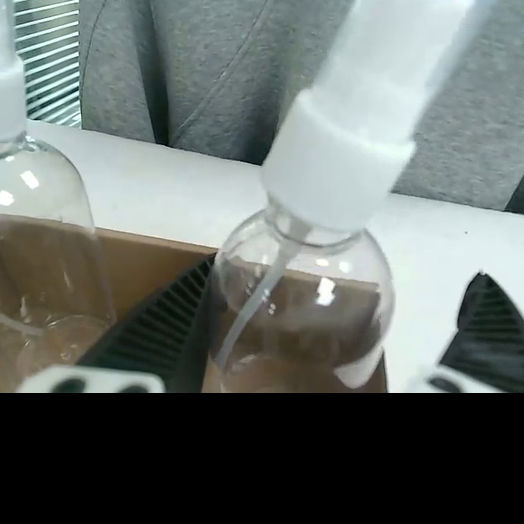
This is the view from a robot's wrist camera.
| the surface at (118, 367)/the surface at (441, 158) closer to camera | The surface at (118, 367). |
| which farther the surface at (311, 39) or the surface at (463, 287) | The surface at (311, 39). |
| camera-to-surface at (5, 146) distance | 10 cm. |
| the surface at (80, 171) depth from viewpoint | 28 cm. |
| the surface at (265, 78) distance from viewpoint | 29 cm. |
